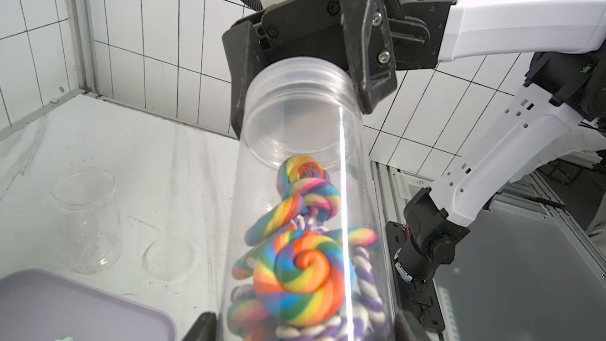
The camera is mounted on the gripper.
approach-axis distance from the jaw tips to the lilac tray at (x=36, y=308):
17.6 centimeters
lateral correction for the lilac tray:
left by 30.4 centimeters
